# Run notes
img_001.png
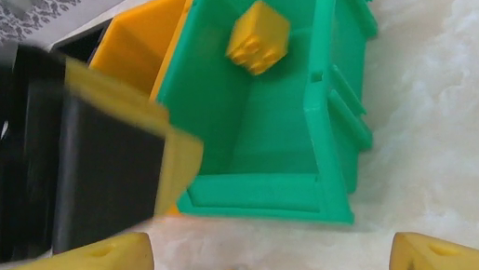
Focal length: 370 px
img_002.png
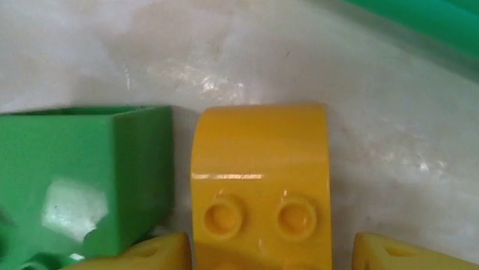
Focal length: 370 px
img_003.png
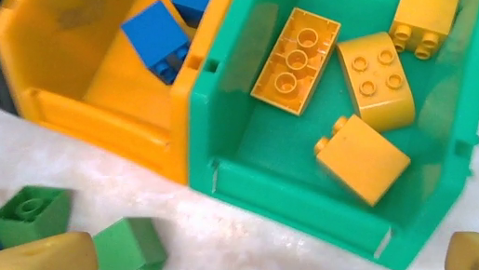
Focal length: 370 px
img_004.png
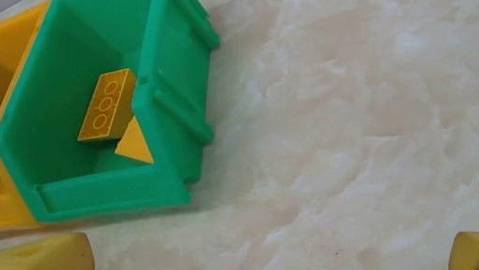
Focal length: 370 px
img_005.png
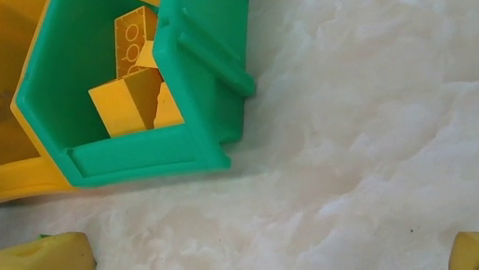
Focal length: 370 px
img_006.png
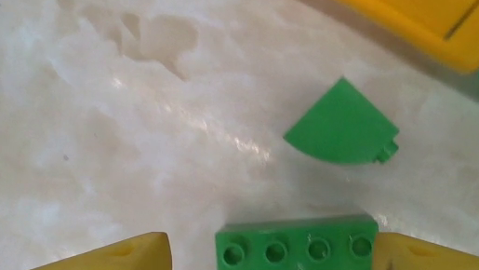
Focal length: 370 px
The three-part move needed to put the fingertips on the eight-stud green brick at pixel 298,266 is 1 cm right, 4 cm down and 3 cm forward.
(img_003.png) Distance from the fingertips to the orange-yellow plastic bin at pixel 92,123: 16 cm.
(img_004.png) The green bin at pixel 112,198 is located 17 cm from the end effector's fingertips.
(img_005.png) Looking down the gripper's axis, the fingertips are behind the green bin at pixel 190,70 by 10 cm.
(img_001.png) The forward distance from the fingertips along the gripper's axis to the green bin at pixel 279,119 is 18 cm.
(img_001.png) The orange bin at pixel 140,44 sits 32 cm from the gripper's fingertips.
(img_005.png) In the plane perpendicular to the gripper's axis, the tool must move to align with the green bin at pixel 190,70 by 4 cm left and 2 cm up.
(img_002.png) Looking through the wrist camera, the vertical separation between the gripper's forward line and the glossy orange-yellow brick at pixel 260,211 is 2 cm up.
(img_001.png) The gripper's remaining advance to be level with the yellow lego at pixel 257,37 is 19 cm.
